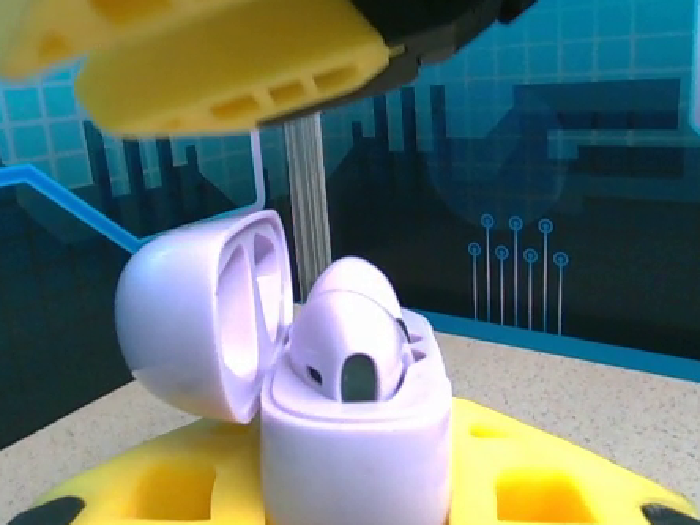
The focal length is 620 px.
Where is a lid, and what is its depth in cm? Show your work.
Position in the image: (205, 305)
Endpoints: (193, 226), (219, 420)
Apparent size = sqrt((219 - 193)^2 + (420 - 226)^2) = 196 px
Actual size ≈ 2.1 cm
Depth = focal length * actual size / apparent size = 620 * 2.1 / 196 = 6.6 cm
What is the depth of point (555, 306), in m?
0.739
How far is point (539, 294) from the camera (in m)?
0.748
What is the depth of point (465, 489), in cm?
6.4
